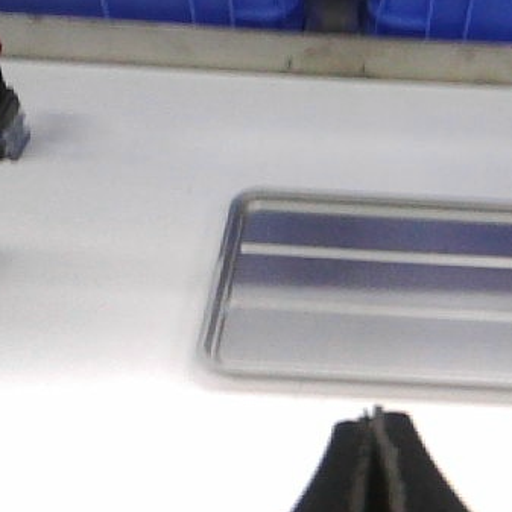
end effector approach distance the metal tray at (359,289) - 28.6 centimeters.
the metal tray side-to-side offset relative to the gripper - Left: 0.6 centimeters.
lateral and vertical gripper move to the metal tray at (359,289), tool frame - Left: 0.6 centimeters, down: 8.5 centimeters.
